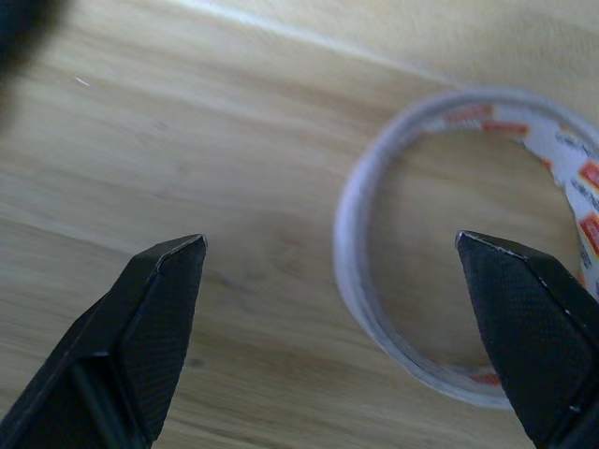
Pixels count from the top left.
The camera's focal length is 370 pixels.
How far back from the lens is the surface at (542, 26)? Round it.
approx. 0.14 meters
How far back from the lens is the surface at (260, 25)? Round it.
approx. 0.13 meters
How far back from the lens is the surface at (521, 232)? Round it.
approx. 0.13 meters
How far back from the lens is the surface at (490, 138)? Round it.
approx. 0.13 meters
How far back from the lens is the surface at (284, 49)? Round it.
approx. 0.13 meters
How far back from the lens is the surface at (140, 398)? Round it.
approx. 0.06 meters
